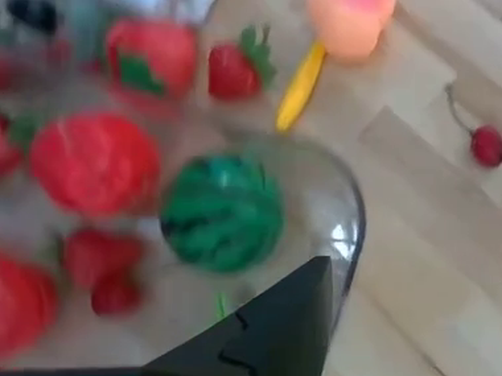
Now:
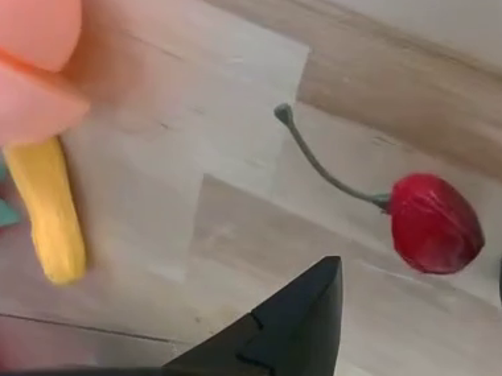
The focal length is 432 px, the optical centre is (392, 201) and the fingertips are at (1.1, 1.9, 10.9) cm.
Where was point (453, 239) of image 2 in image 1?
[498, 153]
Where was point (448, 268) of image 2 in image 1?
[495, 158]
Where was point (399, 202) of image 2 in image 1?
[480, 134]
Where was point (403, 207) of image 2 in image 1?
[481, 135]
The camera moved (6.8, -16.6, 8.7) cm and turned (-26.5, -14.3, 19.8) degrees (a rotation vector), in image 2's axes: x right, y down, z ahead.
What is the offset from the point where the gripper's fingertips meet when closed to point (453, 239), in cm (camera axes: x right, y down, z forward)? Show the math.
In image 1: (498, 153)
Lens distortion: small
With the camera's turn undone = (498, 153) rotated by (26.5, 14.3, -19.8) degrees = (587, -165)
Disparity in y = -165 - 239 = -404 px
Pixels from centre = -165 - 201 = -366 px
Depth = (focal length * move down - pixels from centre * move ahead) / disparity = (432 * (-16.6) - (-366) * 8.7) / (-404) = (-7171.2 - (-3184.2)) / (-404) = -3987 / (-404) = 9.9 cm
Right of the camera = (x - centre x) * depth / focal length = (453 - 392) * 9.9 / 432 = 1.4 cm
Down from the camera = (y - centre y) * depth / focal length = (239 - 201) * 9.9 / 432 = 0.9 cm
From the fingertips = (right, down, depth) - fingertips = (1.4, 0.9, 9.9) - (1.1, 1.9, 10.9) = (0.3, -1.0, -1.0) cm
Would closing now pinch that exact spot? maybe
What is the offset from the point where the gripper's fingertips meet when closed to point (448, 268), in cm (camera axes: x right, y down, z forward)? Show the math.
In image 1: (495, 158)
Lens distortion: small
With the camera's turn undone = (495, 158) rotated by (26.5, 14.3, -19.8) degrees = (585, -155)
Disparity in y = -155 - 268 = -423 px
Pixels from centre = -155 - 201 = -356 px
Depth = (focal length * move down - pixels from centre * move ahead) / disparity = (432 * (-16.6) - (-356) * 8.7) / (-423) = (-7171.2 - (-3097.2)) / (-423) = -4074 / (-423) = 9.6 cm
Right of the camera = (x - centre x) * depth / focal length = (448 - 392) * 9.6 / 432 = 1.2 cm
Down from the camera = (y - centre y) * depth / focal length = (268 - 201) * 9.6 / 432 = 1.5 cm
From the fingertips = (right, down, depth) - fingertips = (1.2, 1.5, 9.6) - (1.1, 1.9, 10.9) = (0.1, -0.4, -1.3) cm
Would closing now pinch that exact spot? yes
